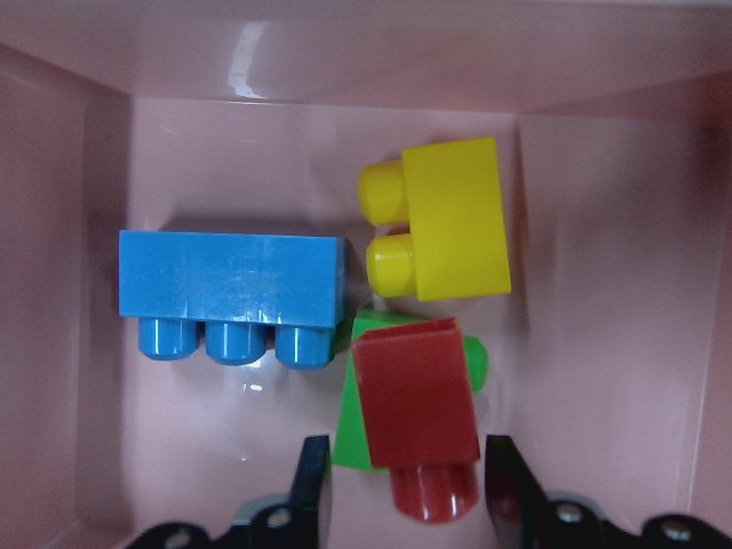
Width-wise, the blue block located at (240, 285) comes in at 5.6 cm.
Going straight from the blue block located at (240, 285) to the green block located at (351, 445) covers 8.2 cm.
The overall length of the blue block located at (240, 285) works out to 9.6 cm.
